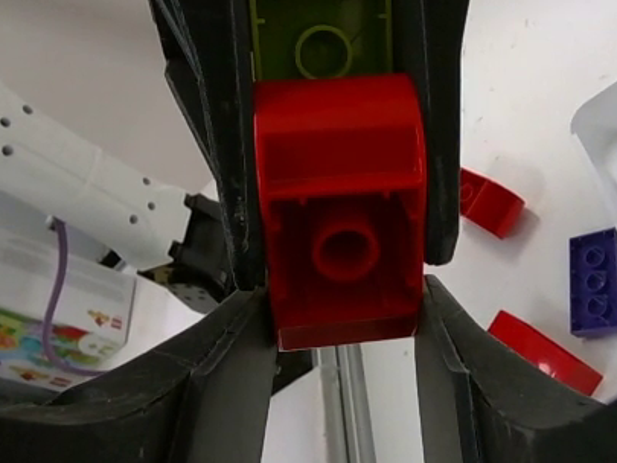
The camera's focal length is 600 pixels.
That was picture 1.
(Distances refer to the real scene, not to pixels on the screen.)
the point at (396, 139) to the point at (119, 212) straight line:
40cm
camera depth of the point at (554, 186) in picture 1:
41cm
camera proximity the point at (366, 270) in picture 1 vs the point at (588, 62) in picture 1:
the point at (366, 270) in picture 1
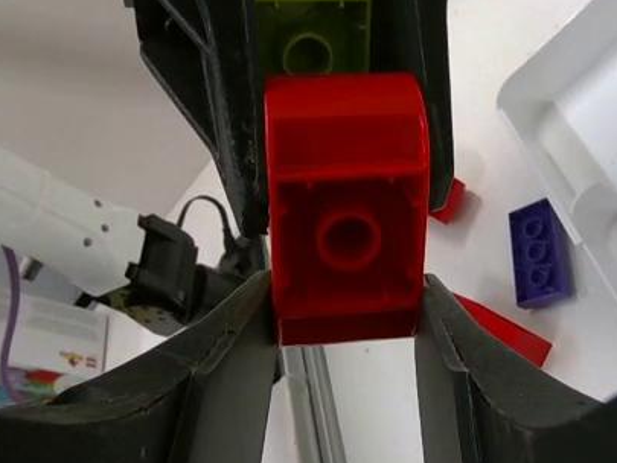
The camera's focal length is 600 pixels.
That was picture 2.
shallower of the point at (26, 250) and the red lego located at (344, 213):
the red lego located at (344, 213)
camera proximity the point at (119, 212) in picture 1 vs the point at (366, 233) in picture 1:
the point at (366, 233) in picture 1
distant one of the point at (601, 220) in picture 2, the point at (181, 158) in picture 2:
the point at (181, 158) in picture 2
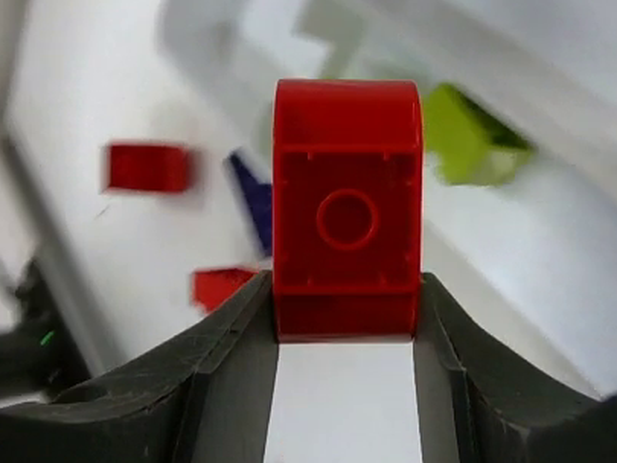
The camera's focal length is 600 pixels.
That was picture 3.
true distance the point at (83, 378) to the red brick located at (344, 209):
44cm
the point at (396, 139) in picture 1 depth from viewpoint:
11cm
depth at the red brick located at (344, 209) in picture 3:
12cm
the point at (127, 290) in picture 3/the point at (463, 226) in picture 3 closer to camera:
the point at (463, 226) in picture 3
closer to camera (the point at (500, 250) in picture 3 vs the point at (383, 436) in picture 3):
the point at (500, 250) in picture 3
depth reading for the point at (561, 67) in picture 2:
36cm
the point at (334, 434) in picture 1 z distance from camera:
48cm
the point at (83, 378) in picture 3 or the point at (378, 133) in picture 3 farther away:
the point at (83, 378) in picture 3
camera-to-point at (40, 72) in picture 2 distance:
72cm
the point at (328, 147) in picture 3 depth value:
12cm
